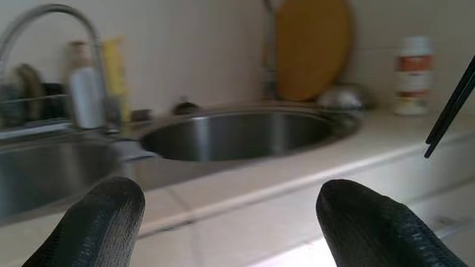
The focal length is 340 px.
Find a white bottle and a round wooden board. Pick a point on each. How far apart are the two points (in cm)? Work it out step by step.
White bottle: pixel (412, 75), depth ≈ 58.8 cm
Round wooden board: pixel (311, 38), depth ≈ 79.6 cm
Gap across the image ≈ 17.6 cm
Depth gap = 79.6 − 58.8 = 20.8 cm
Total distance = √(gap across the image² + depth gap²) = √(17.6² + 20.8²) = 27.2 cm
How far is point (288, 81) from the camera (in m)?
0.843
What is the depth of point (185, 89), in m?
0.842
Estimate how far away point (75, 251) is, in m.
0.062
